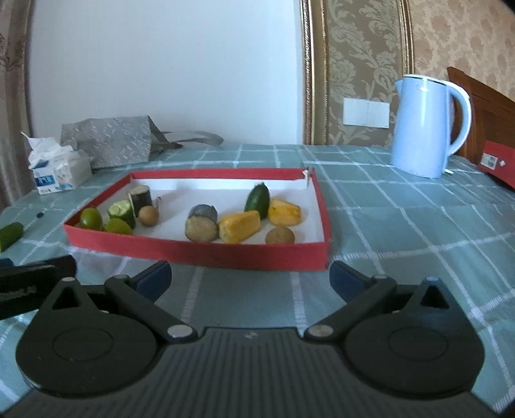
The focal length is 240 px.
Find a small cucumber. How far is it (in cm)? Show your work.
Pixel: (257, 199)
Edges: (247, 196), (269, 203)
Size in the image = √((269 - 247)² + (203 - 196)²) = 23 px
True size ≈ 2.8 cm
Depth = focal length · true size / size in the image = 240 · 2.8 / 23 = 29.2 cm
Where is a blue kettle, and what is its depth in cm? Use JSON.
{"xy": [425, 127], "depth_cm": 41.4}
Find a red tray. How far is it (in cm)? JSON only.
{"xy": [206, 254], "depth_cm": 22.0}
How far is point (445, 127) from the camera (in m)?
0.396
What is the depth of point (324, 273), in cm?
21.5
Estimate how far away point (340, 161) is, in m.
0.519
